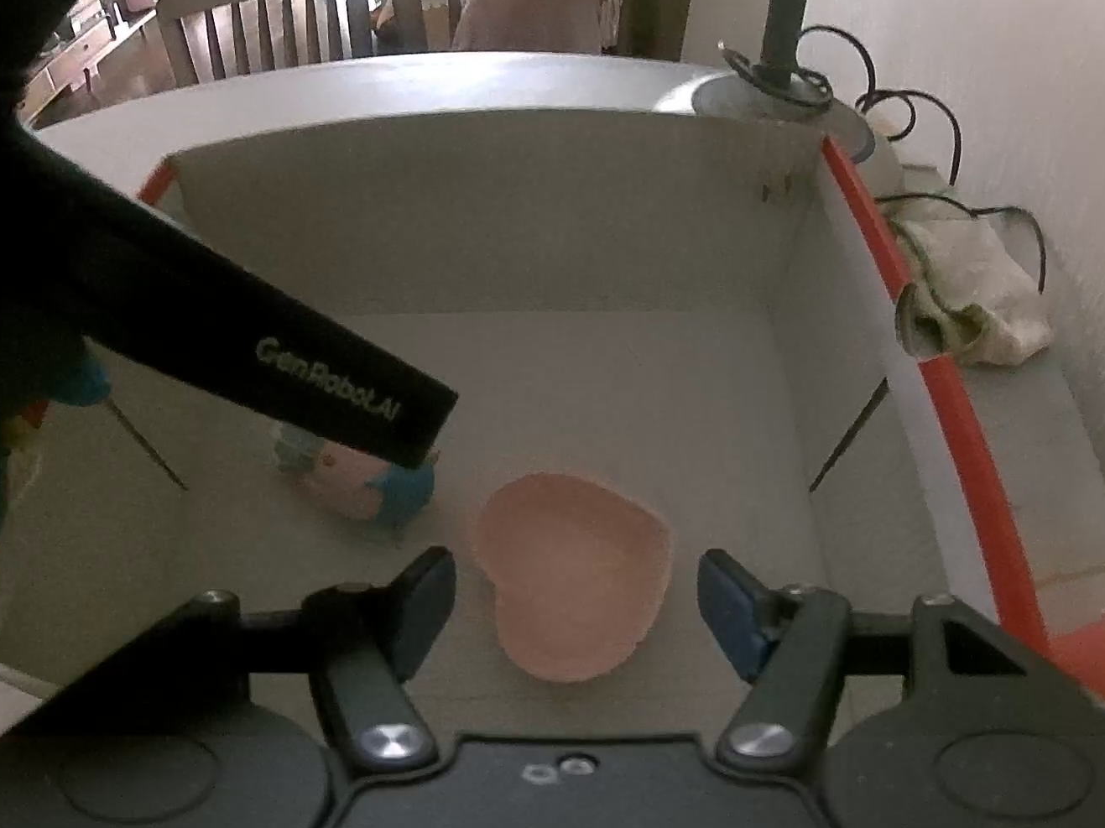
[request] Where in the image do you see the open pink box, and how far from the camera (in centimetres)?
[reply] I don't see any open pink box in this image.
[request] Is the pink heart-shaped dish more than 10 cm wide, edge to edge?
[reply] no
